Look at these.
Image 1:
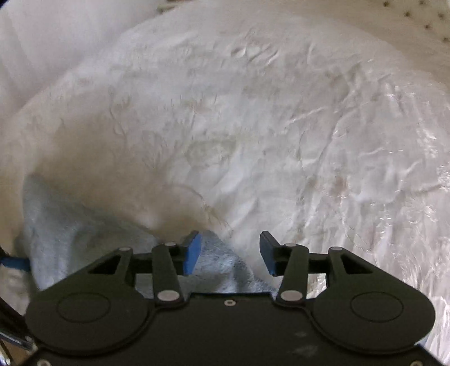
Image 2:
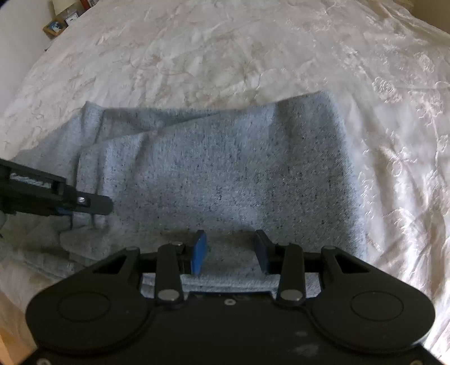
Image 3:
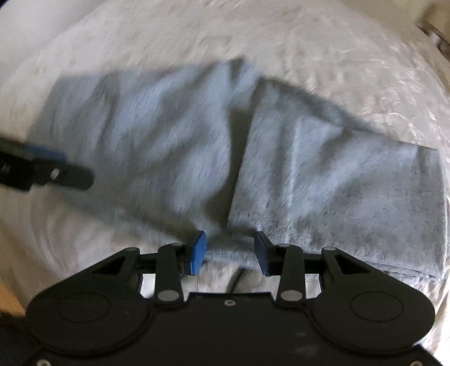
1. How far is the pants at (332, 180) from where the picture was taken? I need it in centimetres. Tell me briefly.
The pants at (332, 180) sit about 20.1 cm away.
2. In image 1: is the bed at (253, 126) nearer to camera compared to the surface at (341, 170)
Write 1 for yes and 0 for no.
0
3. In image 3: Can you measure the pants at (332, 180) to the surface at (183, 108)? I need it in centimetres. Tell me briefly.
approx 17.8 cm
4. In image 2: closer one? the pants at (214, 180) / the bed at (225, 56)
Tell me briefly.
The pants sit closer.
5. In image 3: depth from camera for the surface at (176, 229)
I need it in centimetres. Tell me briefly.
Its depth is about 17.8 cm.
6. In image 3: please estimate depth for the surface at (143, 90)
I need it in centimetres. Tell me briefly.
Roughly 22.3 cm.
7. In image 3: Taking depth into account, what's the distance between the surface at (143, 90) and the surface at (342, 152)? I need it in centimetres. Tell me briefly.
It's about 24.6 cm.
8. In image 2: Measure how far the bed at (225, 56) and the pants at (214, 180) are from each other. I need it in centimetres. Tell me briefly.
20.7 cm or so.
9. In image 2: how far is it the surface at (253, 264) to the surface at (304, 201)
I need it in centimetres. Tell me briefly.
~6.2 cm
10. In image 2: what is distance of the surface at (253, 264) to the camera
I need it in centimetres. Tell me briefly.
It's 14.2 cm away.
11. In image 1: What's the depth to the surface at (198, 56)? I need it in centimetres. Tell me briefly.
Around 35.6 cm.
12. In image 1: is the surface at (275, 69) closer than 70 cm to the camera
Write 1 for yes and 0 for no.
1
